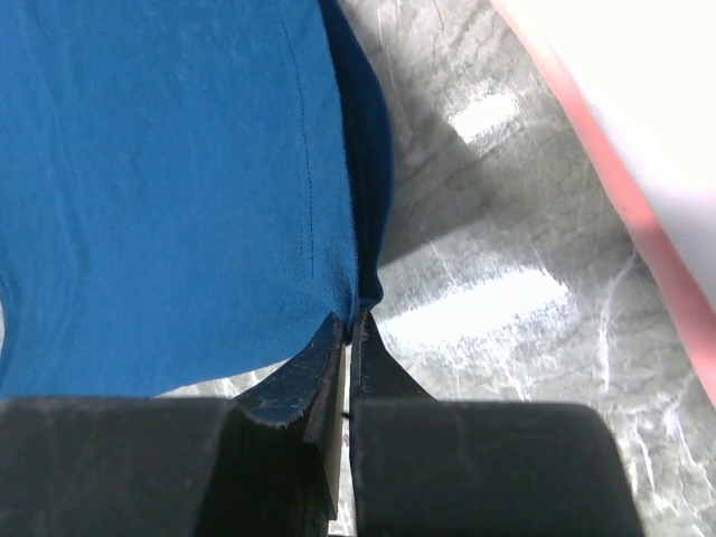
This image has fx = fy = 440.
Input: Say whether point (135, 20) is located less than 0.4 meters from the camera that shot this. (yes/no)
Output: Yes.
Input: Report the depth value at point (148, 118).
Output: Approximately 0.262 meters.
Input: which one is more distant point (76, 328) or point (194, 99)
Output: Point (76, 328).
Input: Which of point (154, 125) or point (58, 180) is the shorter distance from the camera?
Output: Point (154, 125).
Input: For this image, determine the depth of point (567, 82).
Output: Approximately 0.141 meters.
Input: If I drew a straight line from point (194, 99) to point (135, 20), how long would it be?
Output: Approximately 0.056 meters.
